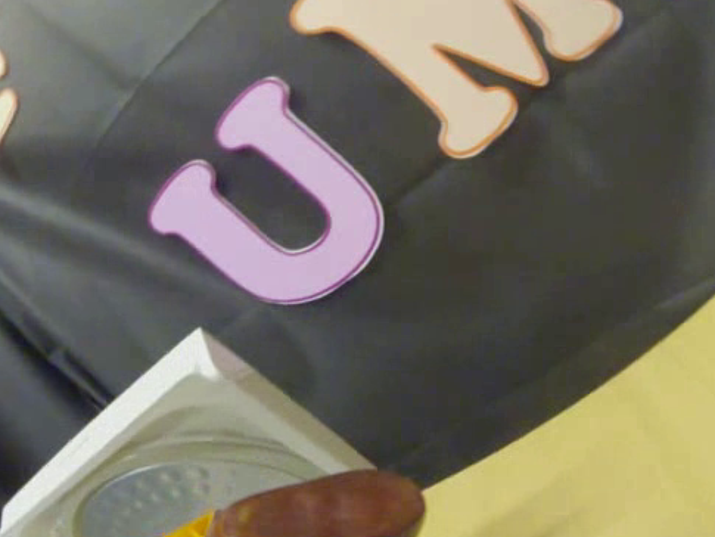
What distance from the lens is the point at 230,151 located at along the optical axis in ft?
1.977

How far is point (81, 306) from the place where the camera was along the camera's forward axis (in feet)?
2.159

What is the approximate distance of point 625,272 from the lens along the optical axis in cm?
60.4

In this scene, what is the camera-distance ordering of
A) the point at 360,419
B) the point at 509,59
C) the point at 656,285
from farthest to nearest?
the point at 360,419 → the point at 656,285 → the point at 509,59

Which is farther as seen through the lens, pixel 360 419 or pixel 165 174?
pixel 360 419

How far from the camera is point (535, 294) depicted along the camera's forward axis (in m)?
0.630

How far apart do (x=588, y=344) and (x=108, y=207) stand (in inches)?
29.84

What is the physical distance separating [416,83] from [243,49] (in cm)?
22.7

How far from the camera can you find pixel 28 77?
1.868 feet

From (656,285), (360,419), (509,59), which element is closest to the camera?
(509,59)

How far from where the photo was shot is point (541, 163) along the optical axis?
570 mm

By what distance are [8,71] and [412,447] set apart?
991 mm

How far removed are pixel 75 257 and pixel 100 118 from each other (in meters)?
0.254

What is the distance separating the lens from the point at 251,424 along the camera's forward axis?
222 millimetres

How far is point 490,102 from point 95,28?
22.36 inches

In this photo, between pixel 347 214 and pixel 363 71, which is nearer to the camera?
pixel 363 71

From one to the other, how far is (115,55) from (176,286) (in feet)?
1.360

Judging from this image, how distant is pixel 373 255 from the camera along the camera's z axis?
0.635 meters

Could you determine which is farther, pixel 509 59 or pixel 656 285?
pixel 656 285

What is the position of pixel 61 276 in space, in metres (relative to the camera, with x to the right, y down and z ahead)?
(-0.470, 0.004, 0.650)

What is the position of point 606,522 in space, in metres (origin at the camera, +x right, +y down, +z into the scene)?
(0.271, 0.270, 0.363)

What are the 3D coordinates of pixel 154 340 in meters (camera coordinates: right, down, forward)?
(-0.317, 0.125, 0.682)

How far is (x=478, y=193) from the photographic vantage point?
594 mm
